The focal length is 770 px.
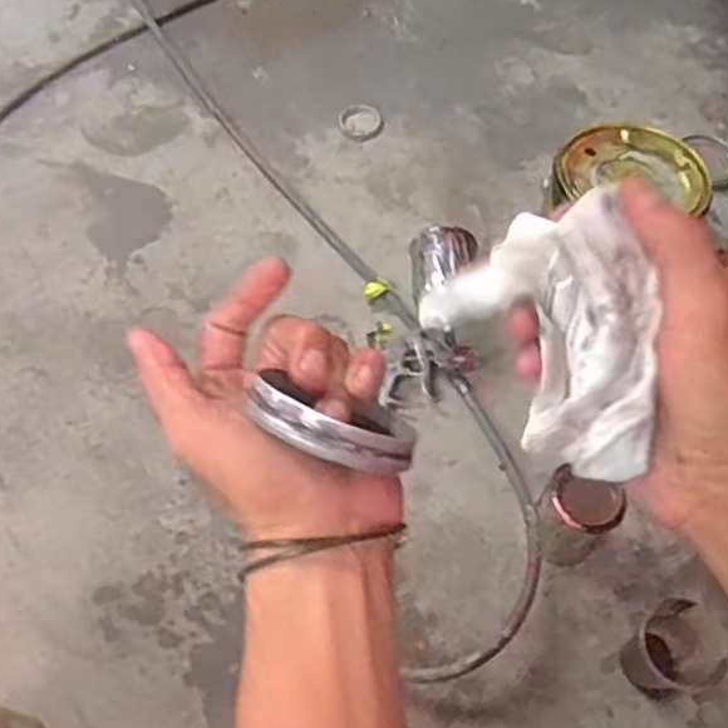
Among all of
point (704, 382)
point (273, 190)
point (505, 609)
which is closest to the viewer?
point (704, 382)

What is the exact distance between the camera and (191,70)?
3.939 feet

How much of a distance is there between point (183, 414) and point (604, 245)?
18.5 centimetres

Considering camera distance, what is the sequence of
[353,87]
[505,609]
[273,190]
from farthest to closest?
[353,87] > [273,190] > [505,609]

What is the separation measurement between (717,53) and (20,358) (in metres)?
1.157

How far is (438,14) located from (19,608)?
3.644 feet

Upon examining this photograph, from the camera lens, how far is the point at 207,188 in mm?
1077

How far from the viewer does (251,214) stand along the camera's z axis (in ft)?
3.464

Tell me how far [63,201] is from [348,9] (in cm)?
59.7

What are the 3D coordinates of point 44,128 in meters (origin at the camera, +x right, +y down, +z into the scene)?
(-0.460, -0.339, 1.120)

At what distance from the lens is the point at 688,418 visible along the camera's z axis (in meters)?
0.292

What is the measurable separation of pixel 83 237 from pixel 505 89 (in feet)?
2.226

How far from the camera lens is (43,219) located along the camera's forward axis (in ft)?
3.394

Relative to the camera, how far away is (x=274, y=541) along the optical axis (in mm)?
308

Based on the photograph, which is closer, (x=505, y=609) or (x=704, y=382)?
(x=704, y=382)

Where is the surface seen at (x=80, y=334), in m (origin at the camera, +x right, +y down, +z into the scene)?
(-0.342, -0.036, 0.938)

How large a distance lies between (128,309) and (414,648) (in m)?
0.526

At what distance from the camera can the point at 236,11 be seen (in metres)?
1.290

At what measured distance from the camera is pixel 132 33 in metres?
1.252

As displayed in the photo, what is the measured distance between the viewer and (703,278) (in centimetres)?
29.2

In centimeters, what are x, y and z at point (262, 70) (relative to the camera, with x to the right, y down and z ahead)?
(-15.8, -45.8, 121.4)

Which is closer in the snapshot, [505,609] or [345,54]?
[505,609]

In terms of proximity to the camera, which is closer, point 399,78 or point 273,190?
point 273,190
